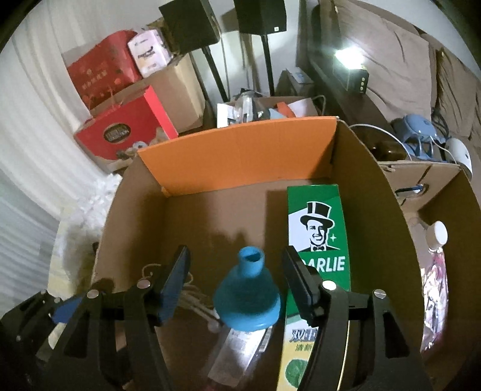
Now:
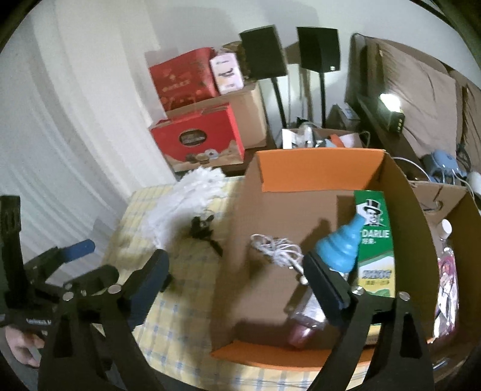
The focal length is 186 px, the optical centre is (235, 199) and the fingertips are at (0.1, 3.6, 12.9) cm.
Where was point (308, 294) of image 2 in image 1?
[217, 348]
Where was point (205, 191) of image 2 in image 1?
[102, 208]
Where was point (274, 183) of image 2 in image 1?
[177, 184]
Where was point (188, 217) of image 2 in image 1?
[89, 244]
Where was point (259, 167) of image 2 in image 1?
[147, 168]
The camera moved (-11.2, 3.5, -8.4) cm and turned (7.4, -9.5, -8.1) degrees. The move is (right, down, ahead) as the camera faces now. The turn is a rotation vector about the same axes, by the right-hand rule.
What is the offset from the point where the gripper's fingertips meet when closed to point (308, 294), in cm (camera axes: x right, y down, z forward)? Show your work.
In image 1: (217, 348)
Lens distortion: too large to triangulate
Estimated depth ≈ 20.0 cm
Right of the camera ≈ 9.2 cm
Down from the camera ≈ 11.9 cm
Offset = (right, down, depth) - fingertips = (9.2, 11.9, 20.0) - (0.1, 3.6, 12.9) = (9.1, 8.3, 7.1) cm
If I closed now, would that point be between the fingertips? no
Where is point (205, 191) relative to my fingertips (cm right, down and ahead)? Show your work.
In image 1: (102, 208)
Lens distortion: too large to triangulate
Estimated depth ≈ 35.3 cm
Right of the camera ≈ -5.9 cm
Down from the camera ≈ -1.5 cm
Offset = (right, down, depth) - fingertips = (-5.9, -1.5, 35.3) - (0.1, 3.6, 12.9) = (-6.0, -5.1, 22.4) cm
If I closed now, would that point be between the fingertips? no
